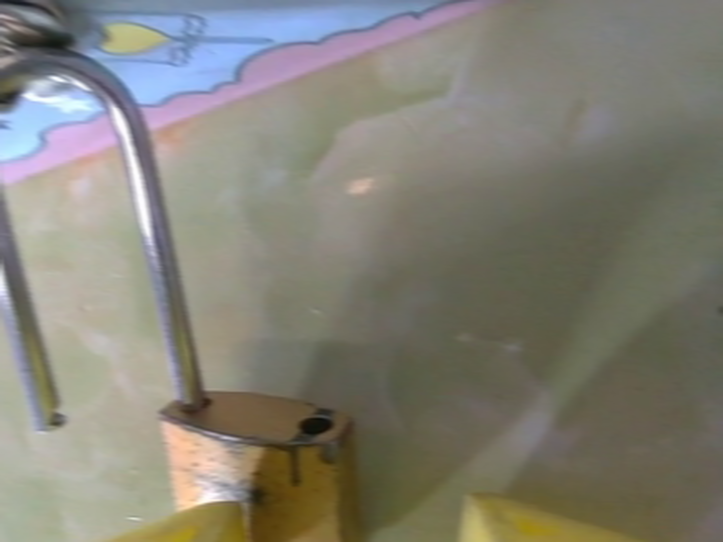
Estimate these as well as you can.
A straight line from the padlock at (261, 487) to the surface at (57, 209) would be 79 millimetres long.
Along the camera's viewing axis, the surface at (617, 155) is 88 millimetres out.
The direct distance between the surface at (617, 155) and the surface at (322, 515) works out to 65 millimetres.
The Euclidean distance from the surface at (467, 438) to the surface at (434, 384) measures 9 millimetres.
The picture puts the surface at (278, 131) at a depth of 111 millimetres.
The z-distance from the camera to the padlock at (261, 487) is 91 millimetres.
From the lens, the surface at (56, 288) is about 133 millimetres away.
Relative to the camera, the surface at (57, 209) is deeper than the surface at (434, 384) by 36 millimetres.
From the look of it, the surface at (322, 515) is 91 millimetres from the camera.
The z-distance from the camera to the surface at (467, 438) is 95 millimetres.
